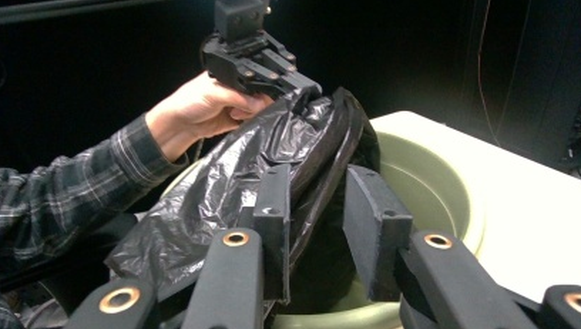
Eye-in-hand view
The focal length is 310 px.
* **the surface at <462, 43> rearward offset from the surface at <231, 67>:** 1183 millimetres
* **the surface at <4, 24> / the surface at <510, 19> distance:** 1832 millimetres
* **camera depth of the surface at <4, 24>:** 853 millimetres
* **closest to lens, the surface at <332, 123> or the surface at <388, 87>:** the surface at <332, 123>
